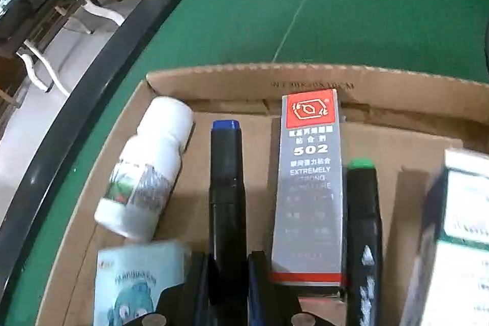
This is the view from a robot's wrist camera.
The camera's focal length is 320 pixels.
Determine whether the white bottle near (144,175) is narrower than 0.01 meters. Nope
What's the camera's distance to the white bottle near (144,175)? Approximately 6.3 inches
